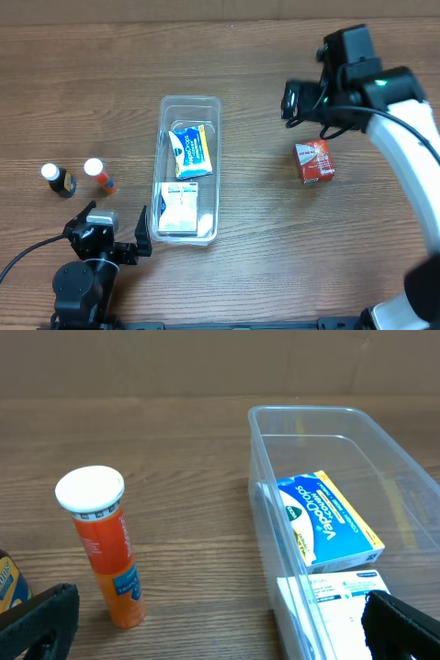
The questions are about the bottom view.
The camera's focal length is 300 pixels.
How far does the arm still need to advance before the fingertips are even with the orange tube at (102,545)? Around 67 mm forward.
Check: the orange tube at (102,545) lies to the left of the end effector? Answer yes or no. Yes.
